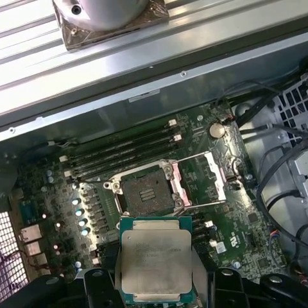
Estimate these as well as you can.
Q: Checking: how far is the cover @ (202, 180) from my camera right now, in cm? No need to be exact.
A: 34 centimetres.
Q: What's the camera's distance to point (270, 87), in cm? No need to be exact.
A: 33 centimetres.
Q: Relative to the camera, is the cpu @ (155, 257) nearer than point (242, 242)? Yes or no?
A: Yes.
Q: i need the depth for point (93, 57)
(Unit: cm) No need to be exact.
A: 37 centimetres.
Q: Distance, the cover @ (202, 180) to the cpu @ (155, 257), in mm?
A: 195 millimetres.
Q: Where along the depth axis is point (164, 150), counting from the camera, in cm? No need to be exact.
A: 34 centimetres.
